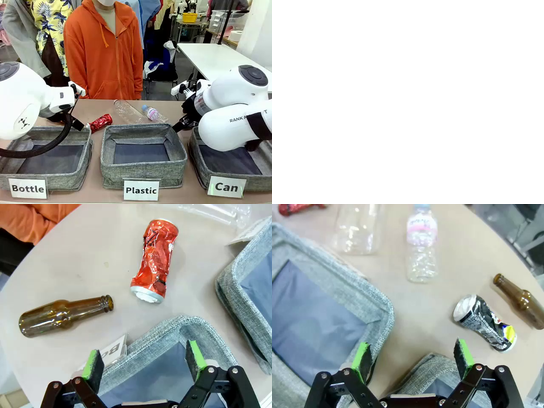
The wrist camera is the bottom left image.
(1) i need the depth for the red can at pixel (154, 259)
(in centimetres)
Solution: 21.5 centimetres
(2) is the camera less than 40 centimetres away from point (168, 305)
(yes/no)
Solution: yes
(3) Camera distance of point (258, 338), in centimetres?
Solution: 15.6 centimetres
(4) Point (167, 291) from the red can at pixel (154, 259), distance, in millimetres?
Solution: 60 millimetres
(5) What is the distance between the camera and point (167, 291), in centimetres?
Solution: 24.9 centimetres
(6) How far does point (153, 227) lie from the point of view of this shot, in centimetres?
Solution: 21.5 centimetres
